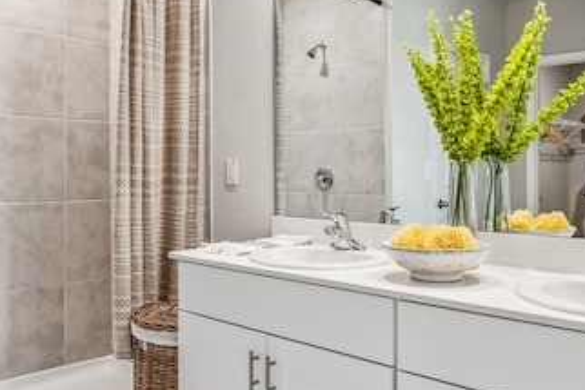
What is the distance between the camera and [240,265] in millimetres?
1826

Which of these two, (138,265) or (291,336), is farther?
(138,265)

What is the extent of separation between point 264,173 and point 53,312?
1.40 metres

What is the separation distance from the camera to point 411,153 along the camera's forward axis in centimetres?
204

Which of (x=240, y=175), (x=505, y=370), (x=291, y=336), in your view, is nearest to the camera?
(x=505, y=370)

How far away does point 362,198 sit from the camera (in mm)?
2221

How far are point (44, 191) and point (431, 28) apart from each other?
2071 mm

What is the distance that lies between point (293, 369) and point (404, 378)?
35cm

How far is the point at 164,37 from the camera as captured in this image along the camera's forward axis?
2.70 meters

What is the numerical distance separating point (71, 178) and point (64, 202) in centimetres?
13

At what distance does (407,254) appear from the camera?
1.56m

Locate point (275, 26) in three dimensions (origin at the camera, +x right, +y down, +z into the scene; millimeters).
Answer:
(-72, -689, 2485)

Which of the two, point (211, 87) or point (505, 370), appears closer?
point (505, 370)

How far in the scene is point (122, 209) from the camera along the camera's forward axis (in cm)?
263

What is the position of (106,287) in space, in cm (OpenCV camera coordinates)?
(-100, 49, 333)

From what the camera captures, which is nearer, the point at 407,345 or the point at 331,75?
the point at 407,345

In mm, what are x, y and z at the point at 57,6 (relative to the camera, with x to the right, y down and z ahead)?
(-1194, -959, 3064)

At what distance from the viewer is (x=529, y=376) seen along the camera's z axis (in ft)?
4.16

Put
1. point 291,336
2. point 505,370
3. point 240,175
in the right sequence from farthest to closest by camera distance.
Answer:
point 240,175, point 291,336, point 505,370

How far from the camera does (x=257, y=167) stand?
102 inches

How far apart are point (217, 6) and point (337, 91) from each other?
0.82m

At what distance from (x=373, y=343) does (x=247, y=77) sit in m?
1.45

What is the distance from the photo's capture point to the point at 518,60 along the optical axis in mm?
1774
